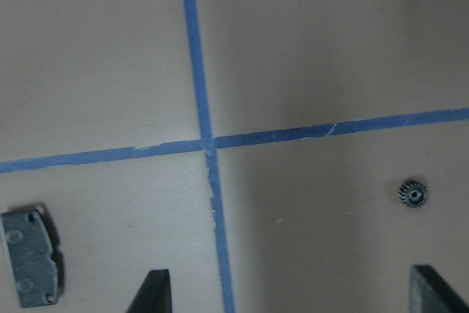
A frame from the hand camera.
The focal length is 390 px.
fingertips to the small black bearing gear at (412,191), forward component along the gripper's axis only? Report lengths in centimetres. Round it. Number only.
17
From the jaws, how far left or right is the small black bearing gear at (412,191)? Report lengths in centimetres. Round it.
right by 12
